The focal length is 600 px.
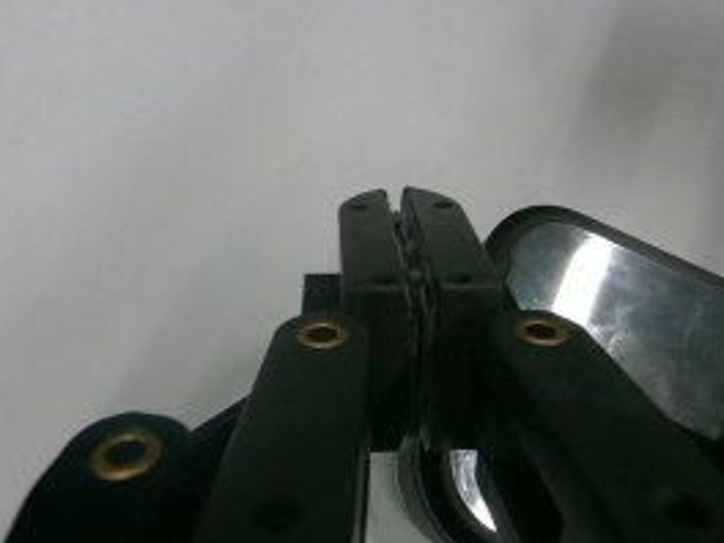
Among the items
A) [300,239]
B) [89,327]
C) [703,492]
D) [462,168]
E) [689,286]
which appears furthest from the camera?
[462,168]

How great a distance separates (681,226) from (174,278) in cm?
19.9

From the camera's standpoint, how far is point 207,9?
0.241 m

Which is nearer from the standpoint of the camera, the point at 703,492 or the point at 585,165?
the point at 703,492

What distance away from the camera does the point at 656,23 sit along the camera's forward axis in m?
0.287

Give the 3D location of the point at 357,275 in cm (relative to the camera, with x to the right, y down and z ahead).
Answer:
(-0.1, 0.1, 8.8)

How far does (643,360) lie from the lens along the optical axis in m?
0.107

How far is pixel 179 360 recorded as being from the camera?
0.186 meters

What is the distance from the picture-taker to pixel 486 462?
8.3 cm

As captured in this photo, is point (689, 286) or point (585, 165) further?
point (585, 165)

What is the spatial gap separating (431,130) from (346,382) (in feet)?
0.609

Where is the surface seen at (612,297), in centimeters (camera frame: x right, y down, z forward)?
(5.2, 0.5, 12.4)

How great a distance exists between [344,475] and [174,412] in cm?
13.8

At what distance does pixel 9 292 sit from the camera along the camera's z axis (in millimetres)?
184

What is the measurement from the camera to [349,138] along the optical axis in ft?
0.753

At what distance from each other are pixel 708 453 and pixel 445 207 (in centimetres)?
6.5

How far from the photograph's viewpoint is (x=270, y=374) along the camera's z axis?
0.070 m

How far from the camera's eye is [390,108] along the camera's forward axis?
239 millimetres

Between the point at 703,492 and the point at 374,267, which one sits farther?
the point at 374,267

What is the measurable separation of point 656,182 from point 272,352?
0.225 m

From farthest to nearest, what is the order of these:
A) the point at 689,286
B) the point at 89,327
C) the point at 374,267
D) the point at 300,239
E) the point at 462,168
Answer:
the point at 462,168
the point at 300,239
the point at 89,327
the point at 689,286
the point at 374,267

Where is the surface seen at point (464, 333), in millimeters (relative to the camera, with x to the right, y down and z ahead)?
(14, 9, 85)

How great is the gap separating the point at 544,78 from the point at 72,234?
7.93 inches
